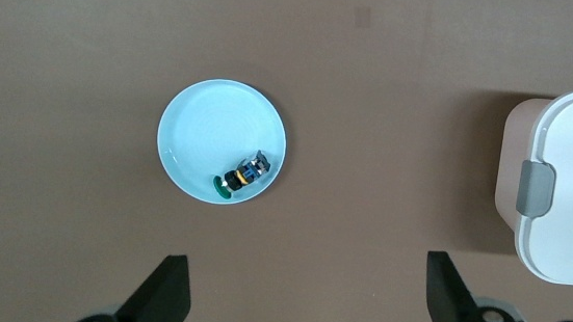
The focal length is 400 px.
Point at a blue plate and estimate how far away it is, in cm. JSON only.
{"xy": [198, 136], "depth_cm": 59.3}
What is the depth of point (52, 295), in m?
0.62
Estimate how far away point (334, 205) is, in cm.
61.5
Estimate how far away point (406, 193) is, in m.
0.61
